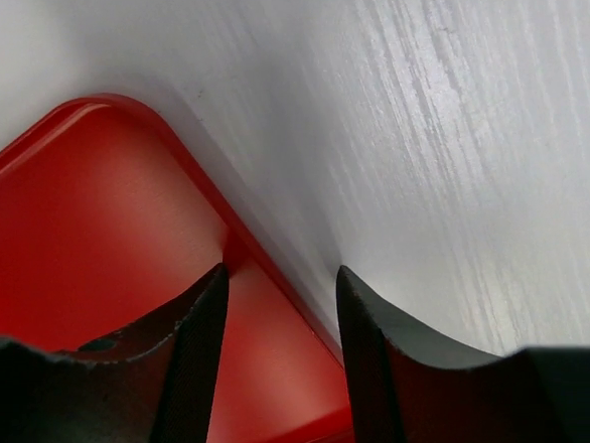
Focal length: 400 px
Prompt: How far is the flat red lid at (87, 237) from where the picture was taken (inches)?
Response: Somewhere near 5.7in.

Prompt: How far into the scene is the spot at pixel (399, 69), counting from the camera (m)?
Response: It's about 0.119m away.

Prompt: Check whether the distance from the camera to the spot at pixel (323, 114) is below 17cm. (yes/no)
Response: yes

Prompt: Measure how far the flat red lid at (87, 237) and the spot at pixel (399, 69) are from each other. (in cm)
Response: Estimated: 12.3cm.

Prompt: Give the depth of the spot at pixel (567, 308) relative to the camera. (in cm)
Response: 15.8cm.

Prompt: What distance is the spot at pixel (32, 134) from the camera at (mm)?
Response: Maybe 126mm.

